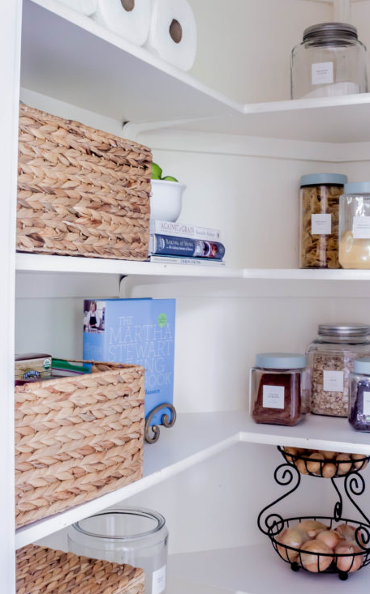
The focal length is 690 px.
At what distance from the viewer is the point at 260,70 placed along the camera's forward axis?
6.00 ft

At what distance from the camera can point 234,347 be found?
185cm

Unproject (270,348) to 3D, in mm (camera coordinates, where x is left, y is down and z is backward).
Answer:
(-229, 138, -1863)

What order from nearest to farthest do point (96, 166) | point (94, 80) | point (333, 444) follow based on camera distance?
1. point (96, 166)
2. point (94, 80)
3. point (333, 444)

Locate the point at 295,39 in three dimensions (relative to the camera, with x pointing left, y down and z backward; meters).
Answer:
(-0.30, -0.70, -1.85)

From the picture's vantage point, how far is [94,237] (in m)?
1.02

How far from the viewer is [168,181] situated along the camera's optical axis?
137cm

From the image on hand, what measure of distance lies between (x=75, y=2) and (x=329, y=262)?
3.00 feet

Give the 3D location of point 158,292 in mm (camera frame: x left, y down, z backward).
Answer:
(68, -11, -1782)

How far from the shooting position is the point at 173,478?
5.83ft

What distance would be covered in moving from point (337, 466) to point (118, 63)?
1036mm

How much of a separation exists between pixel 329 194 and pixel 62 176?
2.91 feet

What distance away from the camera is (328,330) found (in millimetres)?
1736

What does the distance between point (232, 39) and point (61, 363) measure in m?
1.07

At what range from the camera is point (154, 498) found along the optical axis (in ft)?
5.77

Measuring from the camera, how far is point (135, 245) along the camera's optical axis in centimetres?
114

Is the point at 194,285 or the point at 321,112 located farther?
the point at 194,285

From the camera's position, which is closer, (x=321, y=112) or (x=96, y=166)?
(x=96, y=166)

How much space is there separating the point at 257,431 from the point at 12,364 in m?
0.88

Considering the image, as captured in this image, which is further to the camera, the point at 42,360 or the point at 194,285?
the point at 194,285

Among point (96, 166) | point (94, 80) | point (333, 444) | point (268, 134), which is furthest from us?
point (268, 134)

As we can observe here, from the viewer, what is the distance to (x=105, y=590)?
106cm

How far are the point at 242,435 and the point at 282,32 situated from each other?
1069 millimetres
